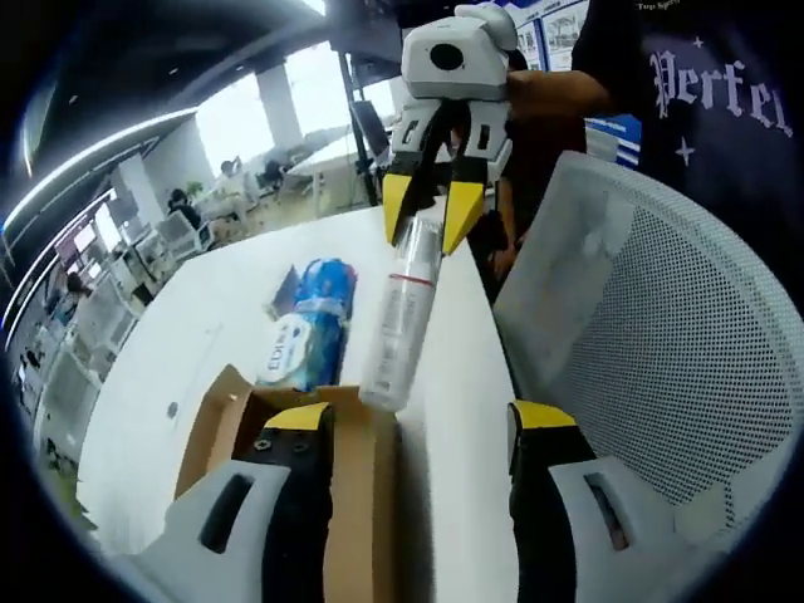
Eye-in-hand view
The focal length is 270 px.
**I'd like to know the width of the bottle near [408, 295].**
0.027 meters

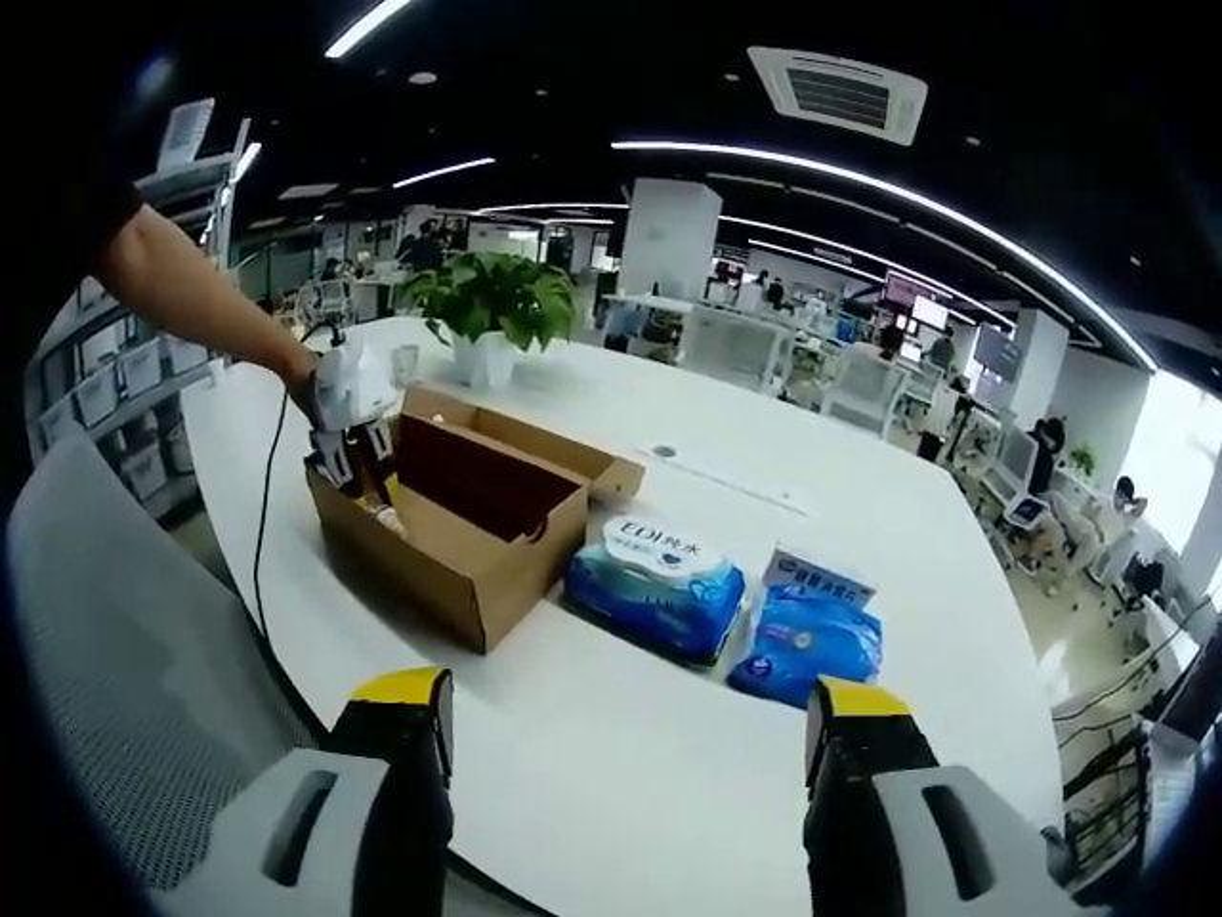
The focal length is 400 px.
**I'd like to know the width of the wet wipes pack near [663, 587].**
0.141 meters

